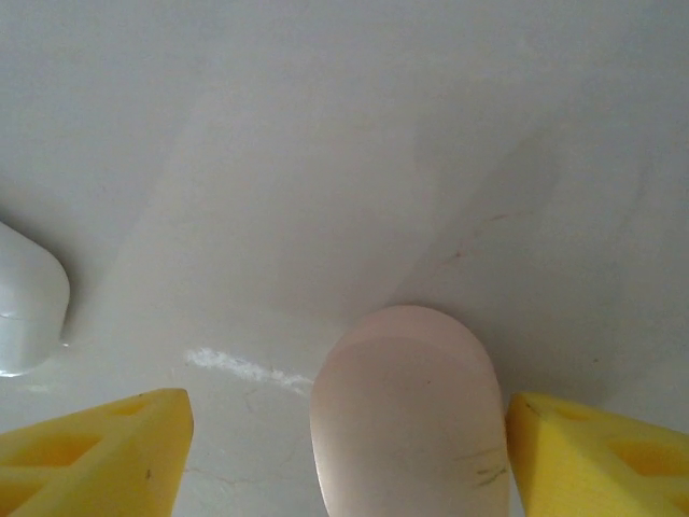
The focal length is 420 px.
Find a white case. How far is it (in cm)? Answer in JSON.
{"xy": [27, 296], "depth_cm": 11.8}
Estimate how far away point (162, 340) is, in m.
0.128
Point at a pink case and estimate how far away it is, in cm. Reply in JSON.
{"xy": [408, 421], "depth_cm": 8.7}
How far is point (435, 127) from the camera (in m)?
0.091
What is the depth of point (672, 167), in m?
0.081
